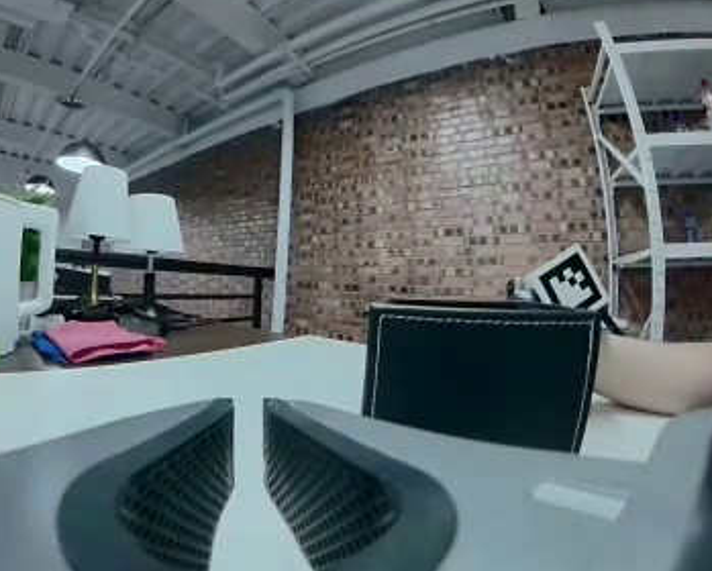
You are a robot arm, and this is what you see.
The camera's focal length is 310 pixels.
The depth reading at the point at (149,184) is 356 centimetres.
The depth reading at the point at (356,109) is 232 centimetres.
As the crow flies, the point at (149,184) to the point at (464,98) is 403 centimetres.
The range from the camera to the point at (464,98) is 199 centimetres.
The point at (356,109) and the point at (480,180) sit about 114 centimetres from each other.
